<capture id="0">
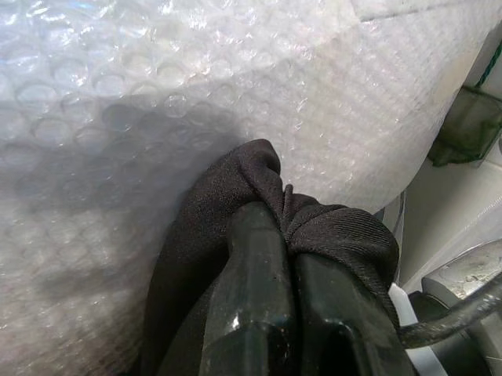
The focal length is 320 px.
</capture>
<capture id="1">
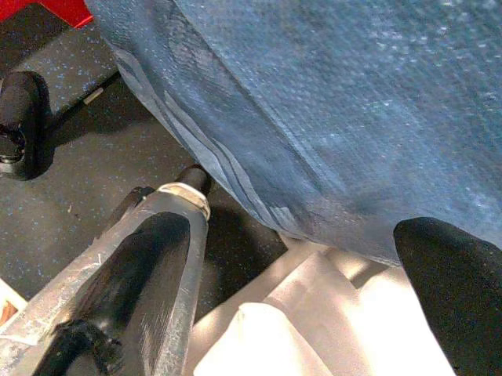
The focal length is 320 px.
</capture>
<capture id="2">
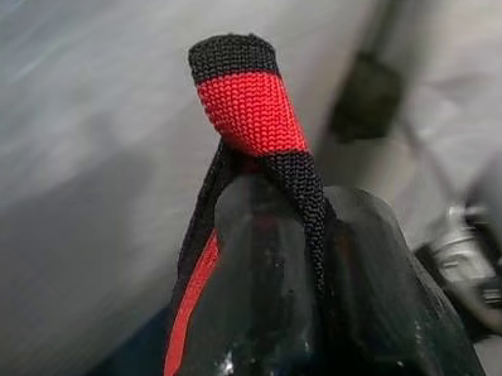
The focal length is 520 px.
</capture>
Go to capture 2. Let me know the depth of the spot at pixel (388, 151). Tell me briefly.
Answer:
Estimated at 61.1 centimeters.
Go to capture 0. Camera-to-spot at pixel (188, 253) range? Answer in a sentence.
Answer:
I'd estimate 10.6 centimeters.
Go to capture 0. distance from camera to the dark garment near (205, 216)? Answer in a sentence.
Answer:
It's 10.2 centimeters away.
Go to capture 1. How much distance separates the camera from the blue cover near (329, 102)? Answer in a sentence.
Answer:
I'd say 10.7 centimeters.
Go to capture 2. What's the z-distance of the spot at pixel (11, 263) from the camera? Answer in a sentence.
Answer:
That's 20.1 centimeters.
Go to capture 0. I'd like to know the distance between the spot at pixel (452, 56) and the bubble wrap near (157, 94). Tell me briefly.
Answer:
About 21.2 centimeters.
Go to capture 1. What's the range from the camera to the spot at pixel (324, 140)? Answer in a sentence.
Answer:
It's 12.3 centimeters away.
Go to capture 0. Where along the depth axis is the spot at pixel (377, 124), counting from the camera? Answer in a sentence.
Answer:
I'd say 18.7 centimeters.
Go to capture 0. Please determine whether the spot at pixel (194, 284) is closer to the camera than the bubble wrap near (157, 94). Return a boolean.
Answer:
False
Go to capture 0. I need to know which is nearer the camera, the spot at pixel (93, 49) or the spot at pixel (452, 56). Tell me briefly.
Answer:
The spot at pixel (93, 49), I think.
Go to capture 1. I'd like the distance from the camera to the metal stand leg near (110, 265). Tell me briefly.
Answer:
Approximately 6.7 centimeters.
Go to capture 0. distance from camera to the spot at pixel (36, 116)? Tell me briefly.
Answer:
Around 6.9 centimeters.
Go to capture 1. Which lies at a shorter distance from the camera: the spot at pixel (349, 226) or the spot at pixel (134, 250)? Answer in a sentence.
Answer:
It looks like the spot at pixel (134, 250) is nearer.
